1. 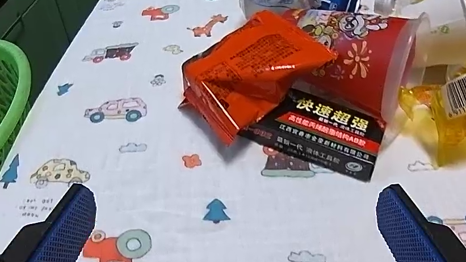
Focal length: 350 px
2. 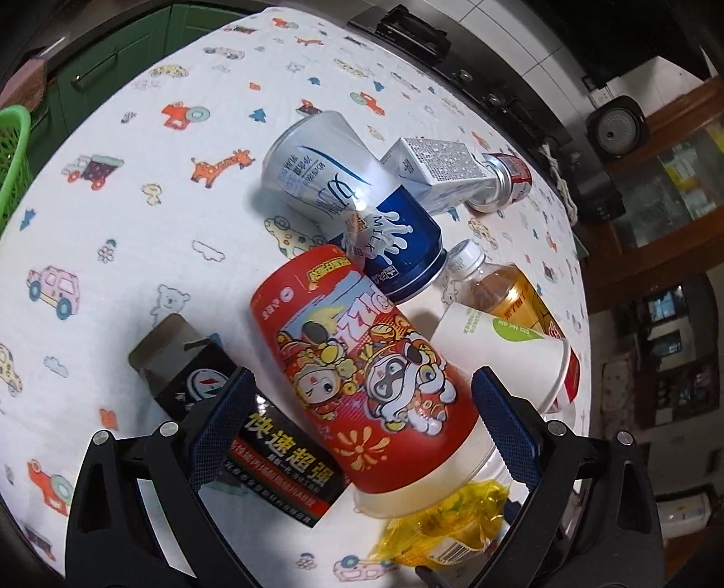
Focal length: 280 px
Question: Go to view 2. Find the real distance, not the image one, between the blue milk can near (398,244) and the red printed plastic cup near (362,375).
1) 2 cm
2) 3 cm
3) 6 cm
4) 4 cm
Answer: 3

